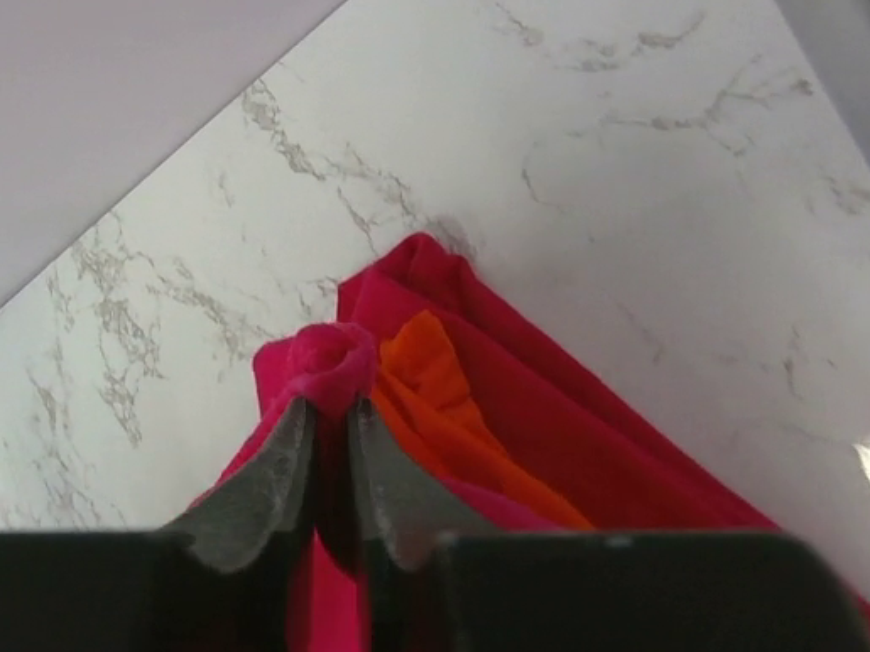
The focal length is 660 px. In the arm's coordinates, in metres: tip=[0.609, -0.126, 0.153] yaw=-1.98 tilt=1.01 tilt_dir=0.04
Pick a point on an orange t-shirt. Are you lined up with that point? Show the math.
Orange t-shirt: pixel (441, 387)
Going straight down, the gripper lands at: (507, 375)
Gap right in the picture ≈ -0.023 m
Gap up in the picture ≈ -0.005 m
Picture right, in the arm's axes = (cos(yaw), sin(yaw)) = (cos(-1.98), sin(-1.98)) = (-0.398, -0.917)
Picture up, in the arm's axes = (-sin(yaw), cos(yaw)) = (0.917, -0.398)
Move = gap right × picture right + gap up × picture up = -0.023 × (-0.398, -0.917) + (-0.005) × (0.917, -0.398) = (0.005, 0.023) m
Target = tip + move = (0.609, -0.126) + (0.005, 0.023) = (0.614, -0.103) m
Length of the move = √(0.005² + 0.023²) = 0.024 m
Lined up (within 0.02 m)? 0.024 ≥ 0.02, so no
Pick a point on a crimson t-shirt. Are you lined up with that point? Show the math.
Crimson t-shirt: pixel (598, 428)
Going straight down, the gripper lands at: (507, 375)
Gap right in the picture ≈ 0.031 m
Gap up in the picture ≈ -0.017 m
Picture right, in the arm's axes = (cos(yaw), sin(yaw)) = (cos(-1.98), sin(-1.98)) = (-0.398, -0.917)
Picture up, in the arm's axes = (-sin(yaw), cos(yaw)) = (0.917, -0.398)
Move = gap right × picture right + gap up × picture up = 0.031 × (-0.398, -0.917) + (-0.017) × (0.917, -0.398) = (-0.028, -0.022) m
Target = tip + move = (0.609, -0.126) + (-0.028, -0.022) = (0.581, -0.148) m
Length of the move = √((-0.028)² + (-0.022)²) = 0.036 m
Lined up (within 0.02 m)? 0.036 ≥ 0.02, so no
